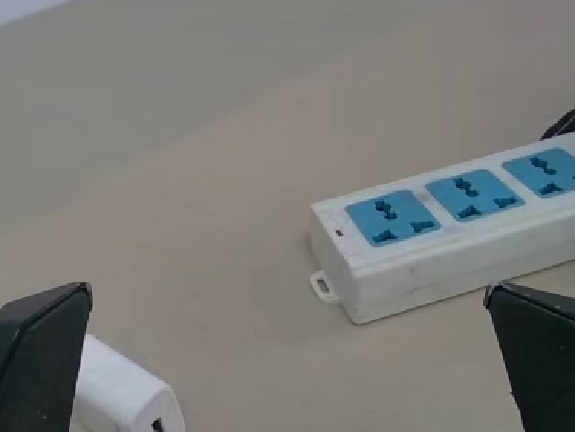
(1) Which object, the spot at (552, 170) or the charger at (124, 418), has more distance to the camera?
Solution: The spot at (552, 170)
(2) Find the depth of the spot at (528, 219).
Solution: Around 26.6 cm
(3) How far away from the viewer does the spot at (303, 72) sit?
Solution: Around 47.3 cm
(4) How much distance lies between the charger at (124, 418) and the spot at (522, 201), point to point?
Solution: Around 18.9 cm
(5) Depth ordering question: the spot at (254, 255) in front of the spot at (196, 334) relative to the camera? Answer yes or no.
Solution: No
(6) Compute the norm of the vector from the spot at (528, 219) to the spot at (216, 301).
Solution: Around 14.1 cm
